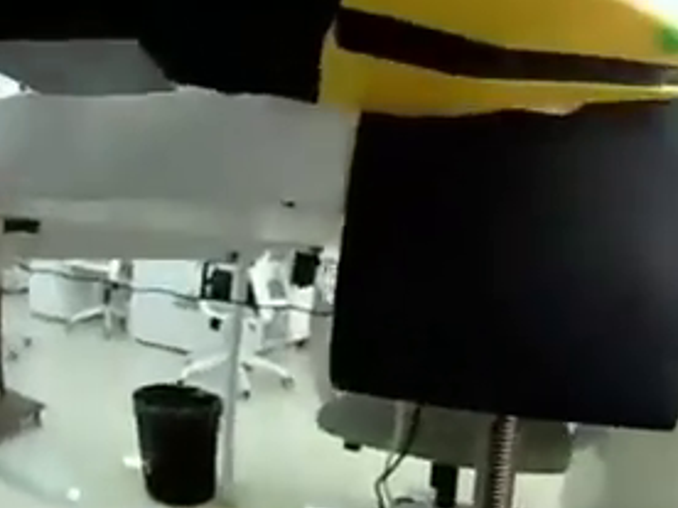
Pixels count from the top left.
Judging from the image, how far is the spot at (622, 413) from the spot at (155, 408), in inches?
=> ~55.9 inches
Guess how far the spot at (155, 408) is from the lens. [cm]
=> ~130.9 centimeters
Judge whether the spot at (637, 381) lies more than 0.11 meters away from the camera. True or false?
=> false
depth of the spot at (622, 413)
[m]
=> ~0.057 meters
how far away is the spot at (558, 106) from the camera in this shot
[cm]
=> ~6.0 centimeters
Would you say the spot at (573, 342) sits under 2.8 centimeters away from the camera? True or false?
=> false
